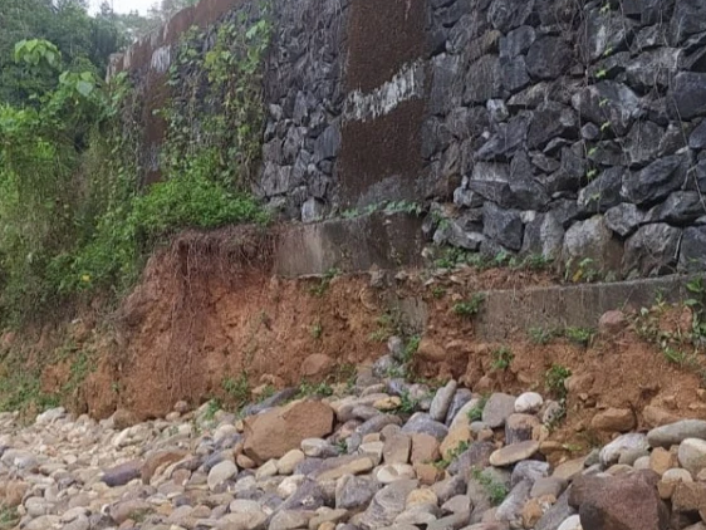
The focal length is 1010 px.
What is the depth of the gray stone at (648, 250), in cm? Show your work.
Endpoints: (624, 249), (678, 249)
True span ~ 22.9 cm
Apparent span = 678 - 624 = 54 px
Depth = focal length * true span / apparent span = 1010 * 22.9 / 54 = 428.3 cm
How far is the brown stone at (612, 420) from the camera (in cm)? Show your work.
Endpoints: (589, 421), (635, 421)
True span ~ 17.7 cm
Apparent span = 635 - 589 = 46 px
Depth = focal length * true span / apparent span = 1010 * 17.7 / 46 = 388.6 cm
